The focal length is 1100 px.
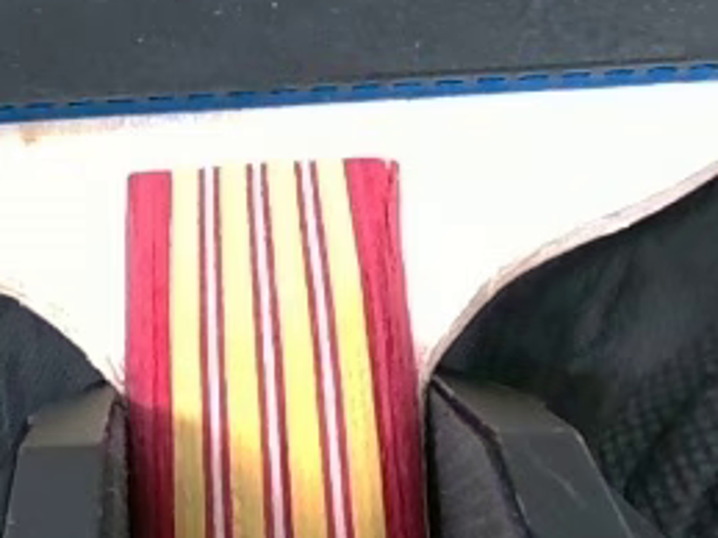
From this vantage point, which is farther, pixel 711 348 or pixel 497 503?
pixel 711 348

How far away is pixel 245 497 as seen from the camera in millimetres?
83

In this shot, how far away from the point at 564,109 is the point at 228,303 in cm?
3.8

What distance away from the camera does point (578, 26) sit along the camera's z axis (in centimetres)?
11.1

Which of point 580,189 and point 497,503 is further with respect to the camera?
point 580,189

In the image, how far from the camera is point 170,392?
0.292 feet

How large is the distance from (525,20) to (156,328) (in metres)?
0.048

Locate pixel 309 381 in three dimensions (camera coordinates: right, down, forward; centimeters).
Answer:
(-0.4, 0.9, 8.9)

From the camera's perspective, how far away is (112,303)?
97 mm

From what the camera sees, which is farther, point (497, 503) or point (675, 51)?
point (675, 51)

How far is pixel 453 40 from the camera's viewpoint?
4.32 inches

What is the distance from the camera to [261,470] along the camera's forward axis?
8.4cm

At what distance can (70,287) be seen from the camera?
98 mm

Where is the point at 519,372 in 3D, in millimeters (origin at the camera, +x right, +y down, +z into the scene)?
(15, 10, 108)

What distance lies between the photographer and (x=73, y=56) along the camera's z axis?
10.7 cm

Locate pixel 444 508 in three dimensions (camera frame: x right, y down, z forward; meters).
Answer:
(0.006, 0.019, 0.086)

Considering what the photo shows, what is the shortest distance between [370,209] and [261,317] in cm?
1.5

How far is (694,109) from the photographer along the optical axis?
11.0cm

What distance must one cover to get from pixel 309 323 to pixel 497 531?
0.026m

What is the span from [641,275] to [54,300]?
0.057 meters

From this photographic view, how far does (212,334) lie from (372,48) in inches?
1.35
